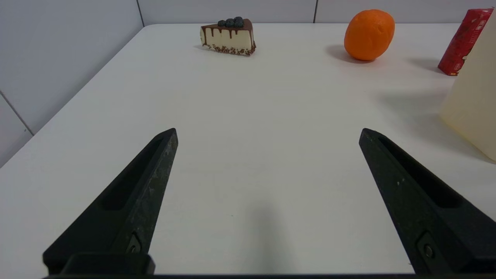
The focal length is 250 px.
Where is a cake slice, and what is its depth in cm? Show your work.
Pixel: (226, 36)
Edge pixels: (226, 52), (230, 18)
Apparent size = sqrt((230 - 226)^2 + (52 - 18)^2) = 34 px
Real size: about 5.6 cm
Depth = focal length * real size / apparent size = 250 * 5.6 / 34 = 41.2 cm
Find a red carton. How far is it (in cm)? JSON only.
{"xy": [477, 16], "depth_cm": 33.5}
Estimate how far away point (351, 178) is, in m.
0.225
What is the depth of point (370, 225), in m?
0.190
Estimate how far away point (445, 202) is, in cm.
8.0
